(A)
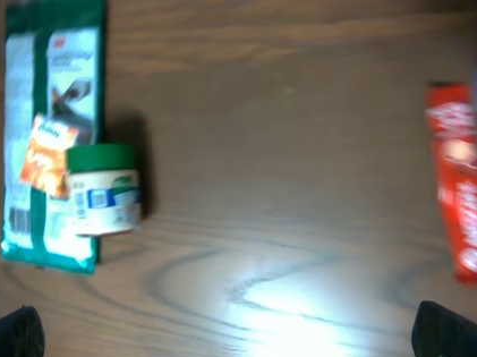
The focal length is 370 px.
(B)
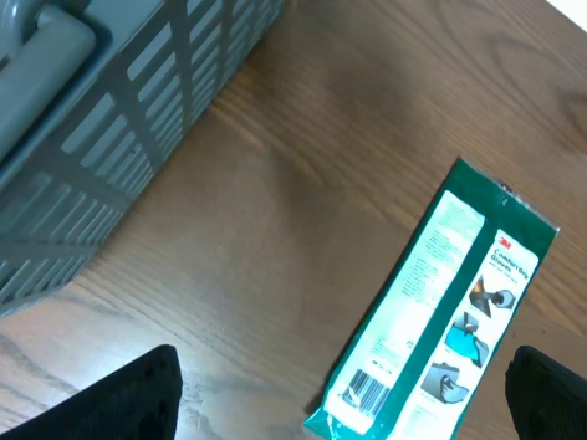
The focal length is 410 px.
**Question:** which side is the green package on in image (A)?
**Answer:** left

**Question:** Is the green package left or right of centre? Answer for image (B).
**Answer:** right

